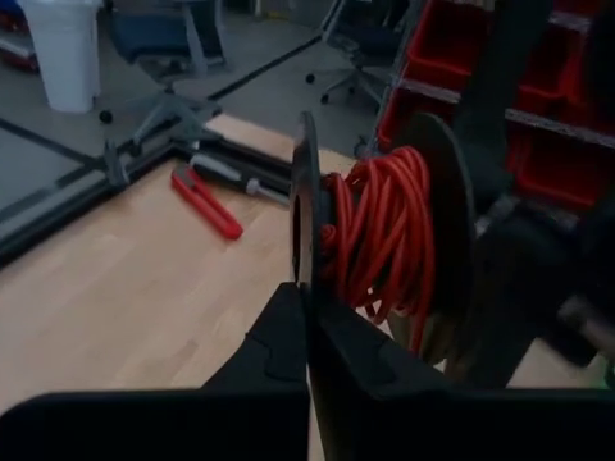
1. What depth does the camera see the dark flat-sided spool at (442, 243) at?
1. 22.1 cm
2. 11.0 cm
2. 11.0 cm
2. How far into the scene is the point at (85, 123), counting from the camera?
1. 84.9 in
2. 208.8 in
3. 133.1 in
1. 84.9 in
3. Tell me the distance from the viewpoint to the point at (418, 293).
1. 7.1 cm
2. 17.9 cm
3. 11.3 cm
3. 11.3 cm
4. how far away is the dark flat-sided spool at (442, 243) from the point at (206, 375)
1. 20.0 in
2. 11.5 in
2. 11.5 in
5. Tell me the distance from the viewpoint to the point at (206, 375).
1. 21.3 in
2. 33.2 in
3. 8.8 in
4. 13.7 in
4. 13.7 in
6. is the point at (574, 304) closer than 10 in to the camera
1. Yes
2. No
1. Yes
